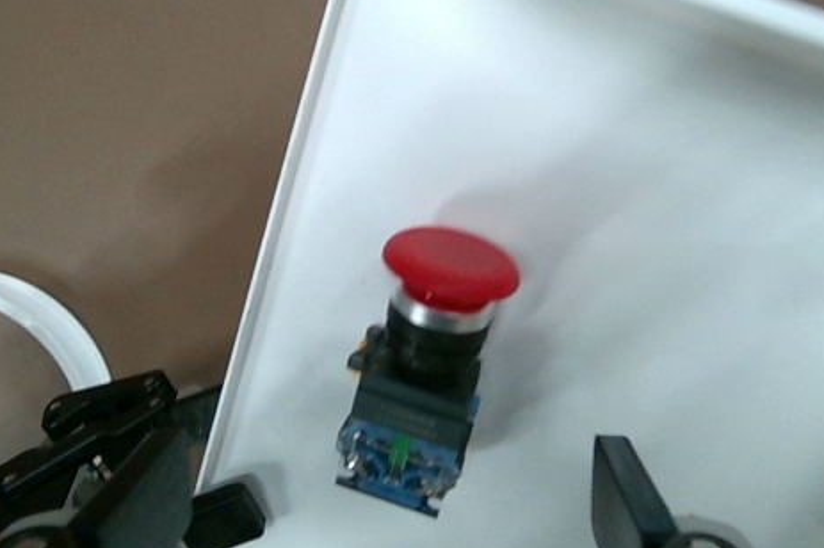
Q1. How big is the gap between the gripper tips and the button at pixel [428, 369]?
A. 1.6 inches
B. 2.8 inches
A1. A

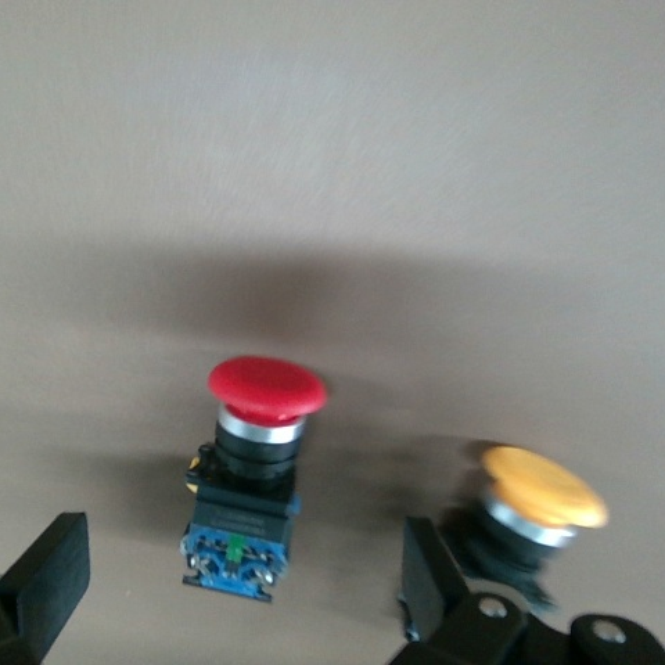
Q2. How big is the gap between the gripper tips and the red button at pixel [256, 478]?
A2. 0.7 inches.

